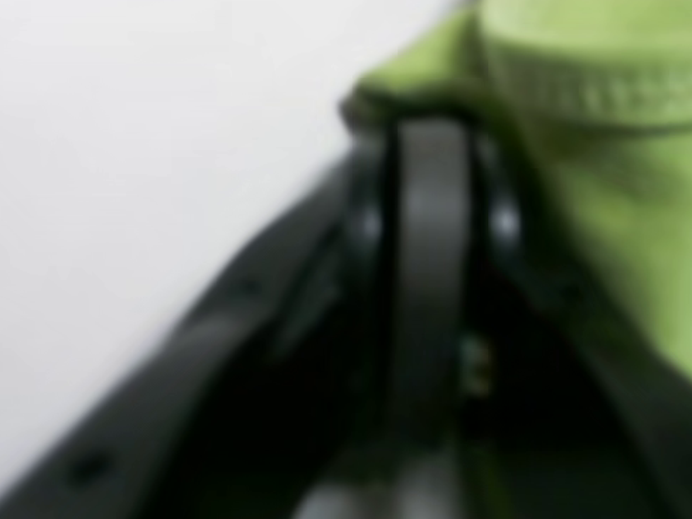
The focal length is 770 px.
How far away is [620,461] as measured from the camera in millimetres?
66

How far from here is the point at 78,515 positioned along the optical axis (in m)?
0.06

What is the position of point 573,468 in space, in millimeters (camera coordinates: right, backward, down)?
(23, -76, 21)

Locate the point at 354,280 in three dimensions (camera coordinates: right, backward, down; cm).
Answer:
(0.1, -9.5, 0.3)

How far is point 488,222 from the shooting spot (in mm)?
96

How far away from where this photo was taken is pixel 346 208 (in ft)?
0.32

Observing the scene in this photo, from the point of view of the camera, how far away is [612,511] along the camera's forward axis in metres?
0.07

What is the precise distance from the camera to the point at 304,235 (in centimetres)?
9.5

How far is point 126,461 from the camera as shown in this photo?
0.213 feet

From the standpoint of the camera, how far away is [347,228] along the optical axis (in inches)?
3.76

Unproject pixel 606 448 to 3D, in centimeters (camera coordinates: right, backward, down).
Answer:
(2.4, -7.0, 1.7)

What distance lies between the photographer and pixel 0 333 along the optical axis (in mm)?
97
